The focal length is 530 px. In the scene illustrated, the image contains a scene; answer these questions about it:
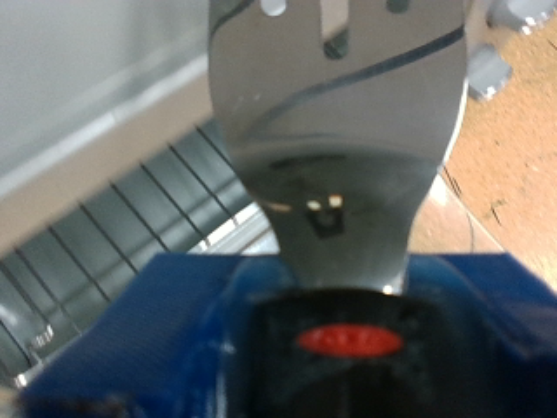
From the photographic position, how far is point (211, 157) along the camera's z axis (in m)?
0.284

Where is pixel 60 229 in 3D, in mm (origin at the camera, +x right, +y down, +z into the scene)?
(-111, 10, 262)

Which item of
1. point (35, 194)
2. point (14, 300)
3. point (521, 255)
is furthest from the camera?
point (521, 255)

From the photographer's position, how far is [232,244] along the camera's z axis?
0.966 feet

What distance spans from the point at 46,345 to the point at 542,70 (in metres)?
0.470

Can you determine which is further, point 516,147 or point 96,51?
point 516,147

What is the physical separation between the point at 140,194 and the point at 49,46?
0.116m

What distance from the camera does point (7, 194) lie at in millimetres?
153

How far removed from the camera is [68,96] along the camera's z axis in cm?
16.1

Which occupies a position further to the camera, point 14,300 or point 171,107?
point 14,300

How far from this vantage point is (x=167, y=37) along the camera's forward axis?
0.171m

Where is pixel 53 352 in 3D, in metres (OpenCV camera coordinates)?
(-0.108, 0.067, 0.247)

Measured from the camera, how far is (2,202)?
15.4 centimetres

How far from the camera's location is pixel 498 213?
445 mm

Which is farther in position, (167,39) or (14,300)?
(14,300)

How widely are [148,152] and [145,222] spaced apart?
9.7 cm

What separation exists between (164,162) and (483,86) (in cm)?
21.2

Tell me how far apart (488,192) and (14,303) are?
361 millimetres

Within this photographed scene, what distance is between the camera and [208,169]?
0.922 feet

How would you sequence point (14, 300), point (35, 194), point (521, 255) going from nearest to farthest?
point (35, 194) < point (14, 300) < point (521, 255)

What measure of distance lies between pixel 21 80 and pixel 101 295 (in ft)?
0.408

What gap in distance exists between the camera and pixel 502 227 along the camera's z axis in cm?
44.1

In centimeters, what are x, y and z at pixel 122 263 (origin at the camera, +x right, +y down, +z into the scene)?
(-8.0, 2.7, 26.1)
